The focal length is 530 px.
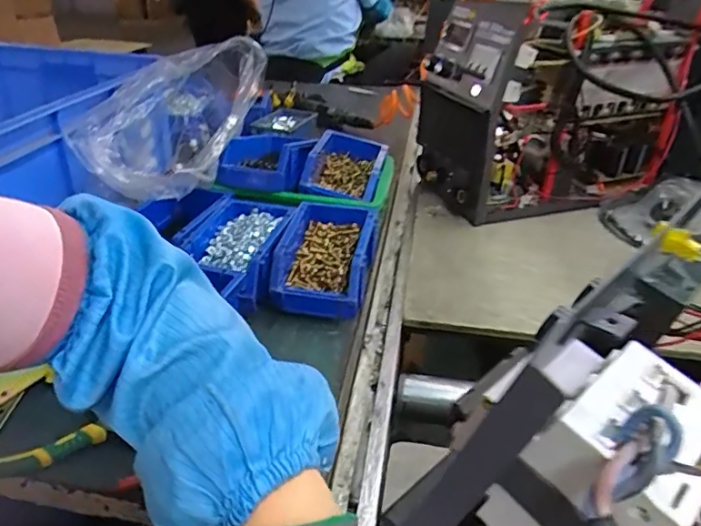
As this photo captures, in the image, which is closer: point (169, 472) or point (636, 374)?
point (636, 374)

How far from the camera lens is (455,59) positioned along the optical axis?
843 millimetres

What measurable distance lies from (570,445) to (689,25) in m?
1.006

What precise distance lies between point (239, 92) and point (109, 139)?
0.605 ft

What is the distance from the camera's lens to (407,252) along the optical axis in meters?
0.771

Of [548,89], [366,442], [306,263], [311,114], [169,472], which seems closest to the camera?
[169,472]

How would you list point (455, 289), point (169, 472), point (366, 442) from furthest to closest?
1. point (455, 289)
2. point (366, 442)
3. point (169, 472)

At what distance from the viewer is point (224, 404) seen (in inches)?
10.27

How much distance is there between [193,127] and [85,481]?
1.870 feet

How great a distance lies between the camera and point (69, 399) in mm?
278

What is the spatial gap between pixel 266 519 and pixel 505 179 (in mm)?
764

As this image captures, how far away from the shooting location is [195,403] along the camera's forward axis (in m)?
0.264

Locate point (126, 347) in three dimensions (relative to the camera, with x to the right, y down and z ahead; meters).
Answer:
(-0.118, 0.044, 0.274)

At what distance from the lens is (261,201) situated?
693 millimetres

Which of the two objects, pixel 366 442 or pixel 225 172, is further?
pixel 225 172

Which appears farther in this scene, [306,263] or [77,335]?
[306,263]

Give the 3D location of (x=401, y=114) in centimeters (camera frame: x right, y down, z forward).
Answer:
(10.9, -32.1, 114.9)

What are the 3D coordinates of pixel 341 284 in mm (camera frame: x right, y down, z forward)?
(-11, 25, 611)

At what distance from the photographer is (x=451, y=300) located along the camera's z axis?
679 mm

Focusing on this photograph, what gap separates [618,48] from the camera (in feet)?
2.878

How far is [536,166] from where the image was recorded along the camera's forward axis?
0.931 meters

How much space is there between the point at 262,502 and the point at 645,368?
0.178m

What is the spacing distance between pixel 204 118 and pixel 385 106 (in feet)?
1.421
